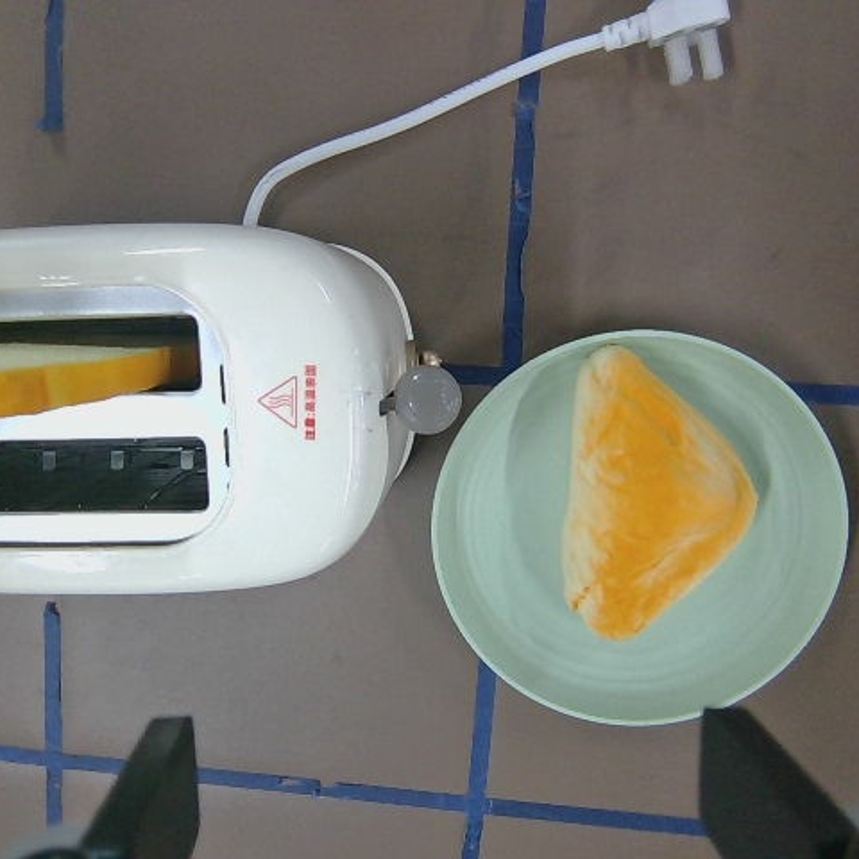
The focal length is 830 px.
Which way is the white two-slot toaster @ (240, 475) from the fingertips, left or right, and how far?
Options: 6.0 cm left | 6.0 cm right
6.0 cm left
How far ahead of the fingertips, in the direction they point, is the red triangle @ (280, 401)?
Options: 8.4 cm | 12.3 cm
12.3 cm
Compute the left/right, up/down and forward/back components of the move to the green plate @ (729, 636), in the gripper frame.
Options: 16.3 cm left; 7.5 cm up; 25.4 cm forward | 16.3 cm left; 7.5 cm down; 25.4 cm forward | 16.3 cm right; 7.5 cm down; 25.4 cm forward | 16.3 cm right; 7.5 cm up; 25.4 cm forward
16.3 cm right; 7.5 cm down; 25.4 cm forward
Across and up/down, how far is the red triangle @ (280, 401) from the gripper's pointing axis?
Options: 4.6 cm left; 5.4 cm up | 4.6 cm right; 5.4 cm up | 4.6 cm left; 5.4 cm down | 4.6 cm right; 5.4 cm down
4.6 cm left; 5.4 cm up
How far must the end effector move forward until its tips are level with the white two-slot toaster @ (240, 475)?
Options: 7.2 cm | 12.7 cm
12.7 cm
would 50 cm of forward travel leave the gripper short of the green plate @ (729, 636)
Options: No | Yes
No
